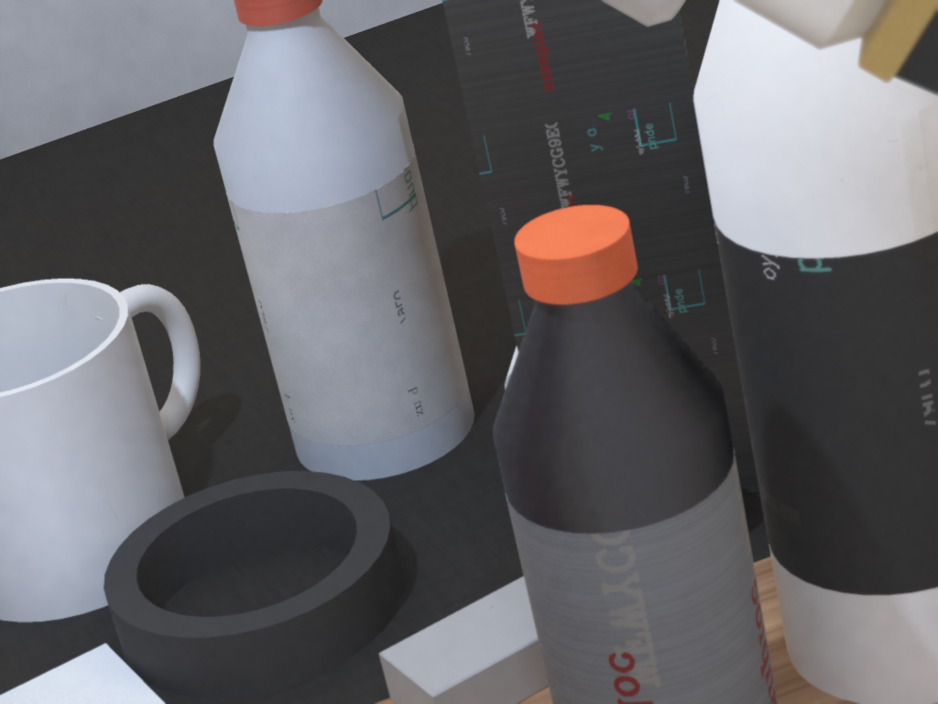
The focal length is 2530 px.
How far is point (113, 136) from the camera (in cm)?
127.1
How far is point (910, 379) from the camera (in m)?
0.69
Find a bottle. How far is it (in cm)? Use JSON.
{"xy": [624, 486], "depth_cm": 65.2}
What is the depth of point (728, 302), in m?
0.72
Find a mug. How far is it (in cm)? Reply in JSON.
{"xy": [81, 436], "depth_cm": 85.6}
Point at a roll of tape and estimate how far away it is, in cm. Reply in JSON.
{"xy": [271, 632], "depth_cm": 80.8}
